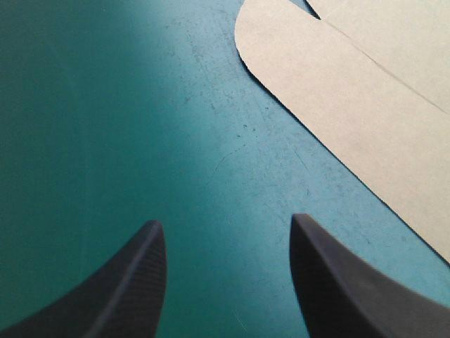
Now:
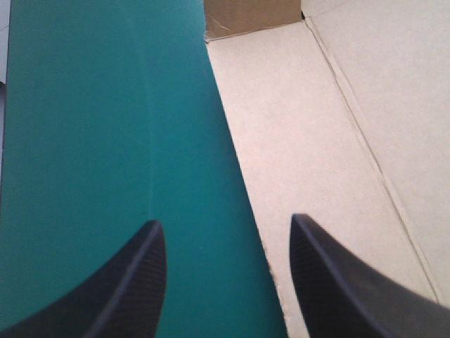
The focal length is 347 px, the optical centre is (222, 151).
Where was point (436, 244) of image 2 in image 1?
hidden
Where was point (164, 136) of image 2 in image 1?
[101, 198]
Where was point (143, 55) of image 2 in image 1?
[83, 116]
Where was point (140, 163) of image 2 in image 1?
[75, 226]
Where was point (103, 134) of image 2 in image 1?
[36, 196]
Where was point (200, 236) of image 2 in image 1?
hidden
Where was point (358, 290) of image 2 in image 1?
on the gripper
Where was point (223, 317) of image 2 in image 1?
out of view
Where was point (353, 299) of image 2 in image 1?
on the gripper
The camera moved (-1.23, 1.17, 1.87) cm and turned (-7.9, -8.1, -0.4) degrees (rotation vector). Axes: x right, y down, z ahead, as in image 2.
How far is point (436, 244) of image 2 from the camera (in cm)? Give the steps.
In image 1: hidden, so can't triangulate
Estimated depth ≈ 23.8 cm
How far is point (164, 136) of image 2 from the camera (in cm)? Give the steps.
In image 1: (101, 198)
Lens distortion: small
Without the rotation = (101, 198) rotated by (7.9, 8.1, 0.4) degrees = (154, 148)
Disparity in y = 148 - 136 = 12 px
Pixels from centre = 148 - 151 = -3 px
Depth = (focal length · move down - pixels from centre · move ahead) / disparity = (347 · 1.17 - (-3) · 1.87) / 12 = (405.99 - (-5.61)) / 12 = 411.6 / 12 = 34.3 cm
